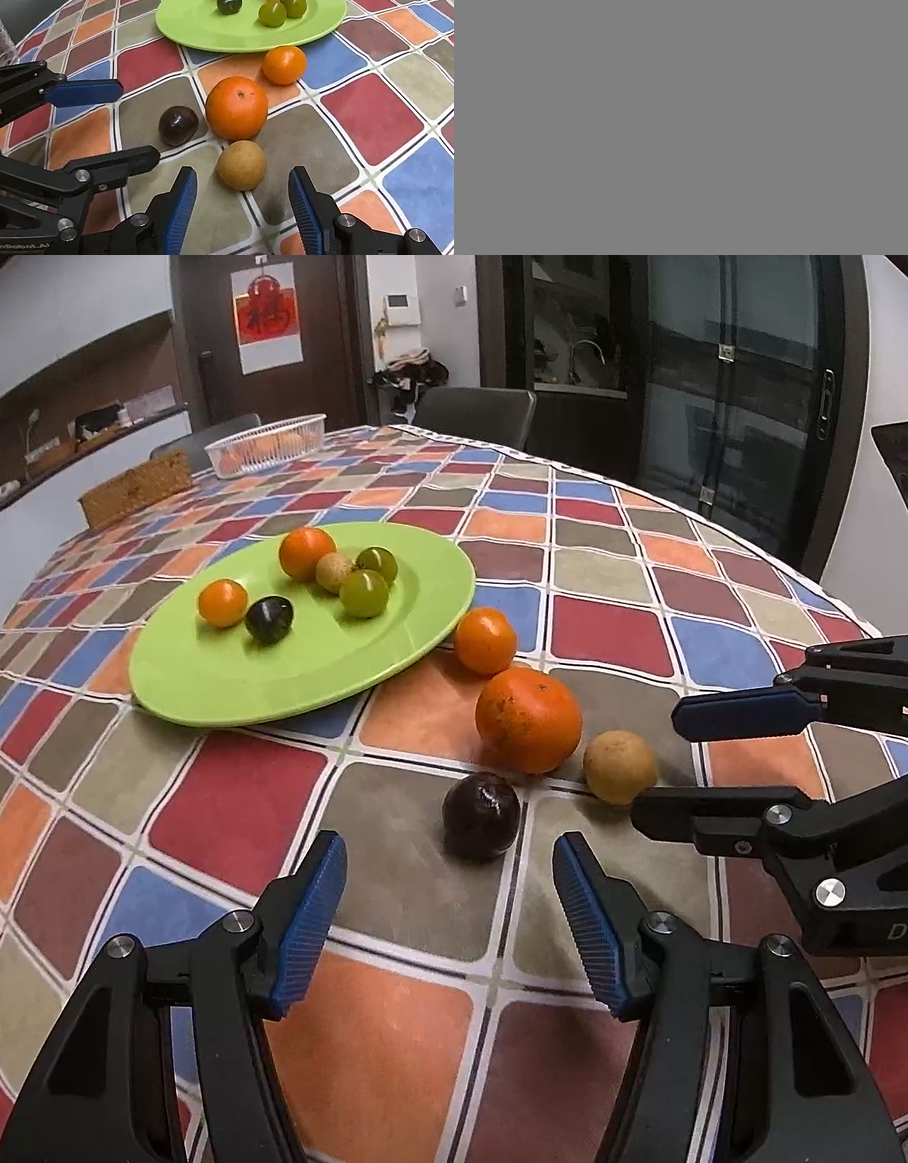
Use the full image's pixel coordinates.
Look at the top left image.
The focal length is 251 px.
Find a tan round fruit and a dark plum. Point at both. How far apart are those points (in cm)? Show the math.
Tan round fruit: at (242, 165), depth ≈ 13.0 cm
Dark plum: at (179, 125), depth ≈ 15.7 cm
Difference across the image ≈ 4.4 cm
Depth difference = 15.7 - 13.0 = 2.7 cm
Distance = sqrt(difference across the image^2 + depth difference^2) = sqrt(4.4^2 + 2.7^2) = 5.2 cm
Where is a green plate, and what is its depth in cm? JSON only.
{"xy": [197, 27], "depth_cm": 25.3}
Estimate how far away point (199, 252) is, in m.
0.12
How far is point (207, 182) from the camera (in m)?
0.15
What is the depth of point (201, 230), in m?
0.13
